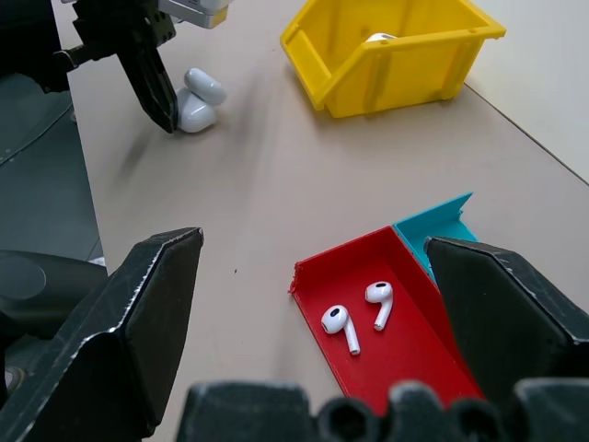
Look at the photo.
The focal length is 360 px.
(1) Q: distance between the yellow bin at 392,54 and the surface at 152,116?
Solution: ~20.5 centimetres
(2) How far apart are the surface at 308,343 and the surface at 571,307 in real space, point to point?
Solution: ~16.9 centimetres
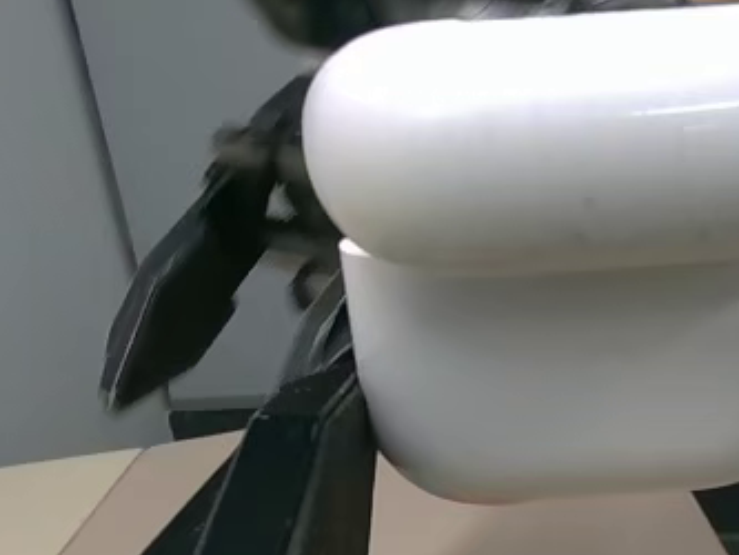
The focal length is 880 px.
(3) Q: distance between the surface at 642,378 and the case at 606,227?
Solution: ~2.0 centimetres
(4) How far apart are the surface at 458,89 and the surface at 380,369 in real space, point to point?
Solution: ~3.0 centimetres
